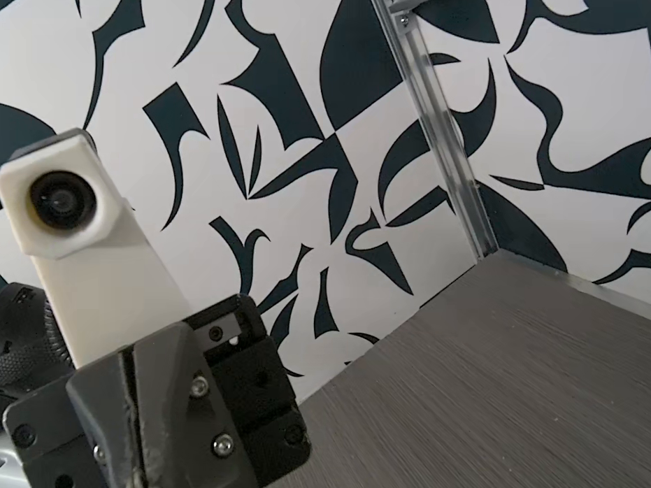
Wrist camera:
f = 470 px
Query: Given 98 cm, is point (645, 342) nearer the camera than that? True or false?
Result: true
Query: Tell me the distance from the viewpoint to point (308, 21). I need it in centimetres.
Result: 66.3 cm
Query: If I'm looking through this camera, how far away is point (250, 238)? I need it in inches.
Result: 27.7 in
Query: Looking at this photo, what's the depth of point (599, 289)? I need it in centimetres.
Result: 66.9 cm
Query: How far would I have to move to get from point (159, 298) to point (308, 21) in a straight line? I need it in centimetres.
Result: 58.1 cm
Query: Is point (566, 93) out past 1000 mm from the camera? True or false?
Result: false
